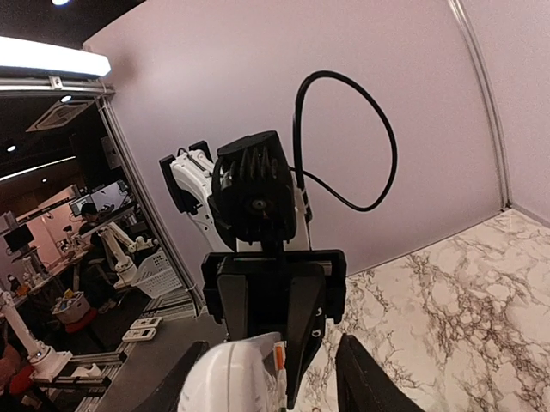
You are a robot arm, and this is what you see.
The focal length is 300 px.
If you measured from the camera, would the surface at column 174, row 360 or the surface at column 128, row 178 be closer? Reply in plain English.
Looks like the surface at column 174, row 360.
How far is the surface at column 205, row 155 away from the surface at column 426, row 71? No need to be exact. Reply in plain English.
Approximately 61 centimetres.
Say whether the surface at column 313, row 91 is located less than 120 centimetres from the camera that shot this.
Yes
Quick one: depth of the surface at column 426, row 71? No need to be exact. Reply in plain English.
The camera is 66 centimetres from the surface at column 426, row 71.
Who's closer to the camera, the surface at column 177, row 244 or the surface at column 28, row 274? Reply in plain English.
Closer: the surface at column 177, row 244
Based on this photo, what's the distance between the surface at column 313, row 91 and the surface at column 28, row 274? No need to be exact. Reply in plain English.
~319 centimetres
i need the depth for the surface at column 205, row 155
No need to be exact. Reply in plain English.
Roughly 49 centimetres.
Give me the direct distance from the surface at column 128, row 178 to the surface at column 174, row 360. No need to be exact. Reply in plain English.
The distance is about 52 centimetres.
